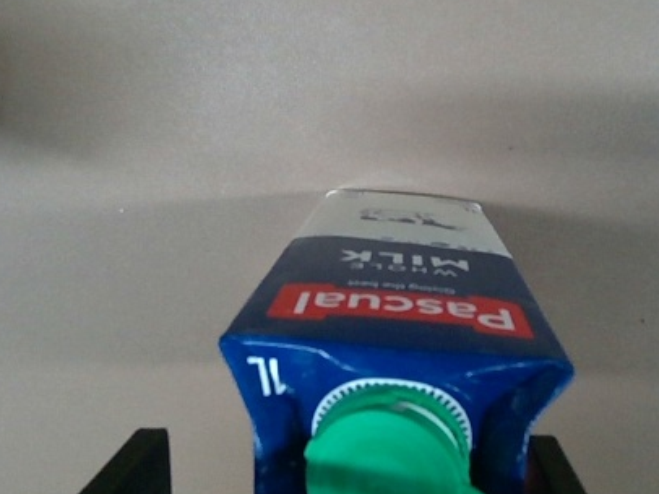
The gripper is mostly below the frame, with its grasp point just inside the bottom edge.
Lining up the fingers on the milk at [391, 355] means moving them 1.1cm right and 4.2cm up.
